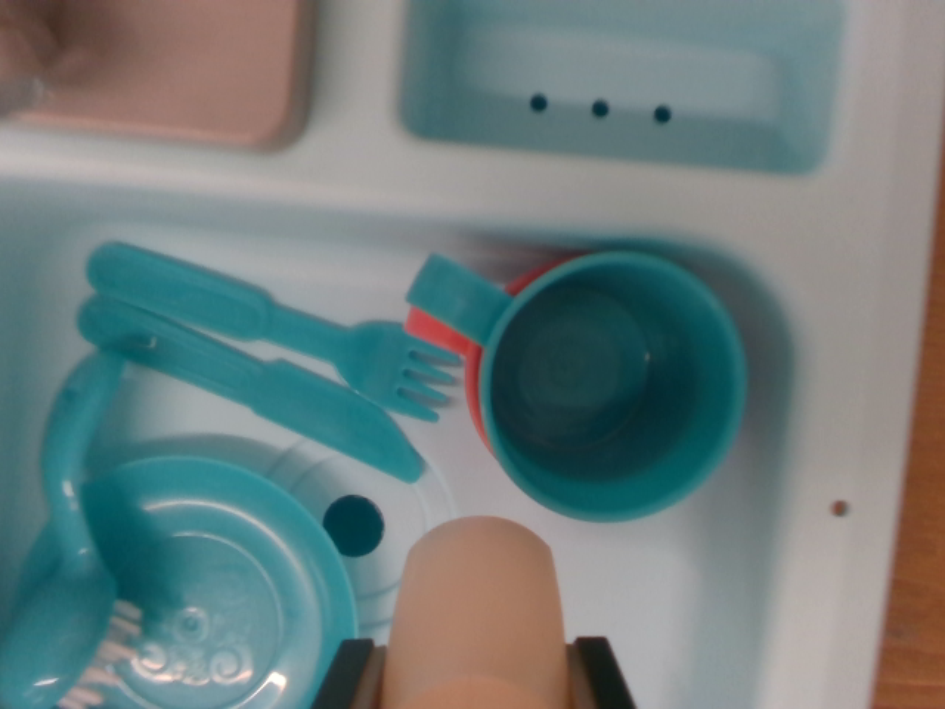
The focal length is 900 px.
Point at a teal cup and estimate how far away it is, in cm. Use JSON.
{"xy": [614, 377], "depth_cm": 23.5}
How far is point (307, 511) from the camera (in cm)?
25.2
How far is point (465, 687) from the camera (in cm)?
11.6
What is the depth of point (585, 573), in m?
0.26
